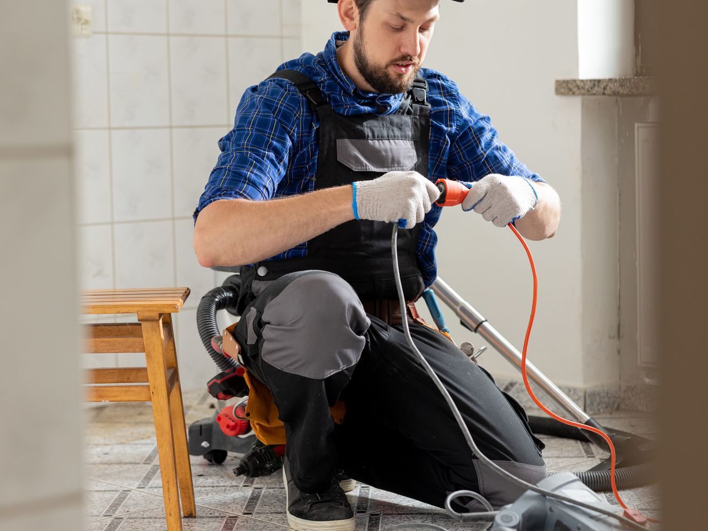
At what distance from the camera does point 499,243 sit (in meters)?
2.75

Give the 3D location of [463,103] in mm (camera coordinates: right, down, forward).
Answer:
(231, -343, 2062)

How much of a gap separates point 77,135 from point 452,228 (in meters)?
2.43

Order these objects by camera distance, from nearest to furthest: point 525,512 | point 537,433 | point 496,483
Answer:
point 525,512
point 496,483
point 537,433

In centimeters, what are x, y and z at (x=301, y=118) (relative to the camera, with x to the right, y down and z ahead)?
(-10, -28, 187)

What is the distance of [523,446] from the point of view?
6.08ft

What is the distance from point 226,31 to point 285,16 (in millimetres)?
216

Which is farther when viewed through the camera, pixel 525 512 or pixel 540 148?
pixel 540 148

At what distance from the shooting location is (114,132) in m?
2.91

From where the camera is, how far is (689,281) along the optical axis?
546 mm

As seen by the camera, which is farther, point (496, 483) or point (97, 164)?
point (97, 164)

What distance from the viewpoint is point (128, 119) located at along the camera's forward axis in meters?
2.93

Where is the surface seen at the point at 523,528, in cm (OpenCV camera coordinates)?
(24, 38, 141)

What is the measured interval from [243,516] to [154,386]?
381mm

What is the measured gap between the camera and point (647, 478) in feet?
6.12

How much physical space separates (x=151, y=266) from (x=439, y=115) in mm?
1286

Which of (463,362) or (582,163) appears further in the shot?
(582,163)

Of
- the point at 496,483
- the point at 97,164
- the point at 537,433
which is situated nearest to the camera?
the point at 496,483

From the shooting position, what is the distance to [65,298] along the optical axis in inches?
20.3

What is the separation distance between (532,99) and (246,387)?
3.89 feet

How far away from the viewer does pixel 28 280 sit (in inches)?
19.8

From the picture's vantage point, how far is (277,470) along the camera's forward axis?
222 cm

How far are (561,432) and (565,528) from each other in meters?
1.04
